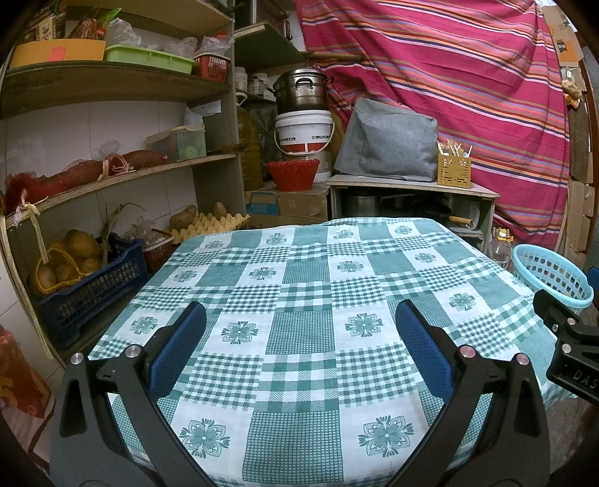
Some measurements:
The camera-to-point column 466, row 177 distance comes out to 760 millimeters.
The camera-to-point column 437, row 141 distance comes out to 821 millimeters.
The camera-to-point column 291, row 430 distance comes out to 149 millimeters.
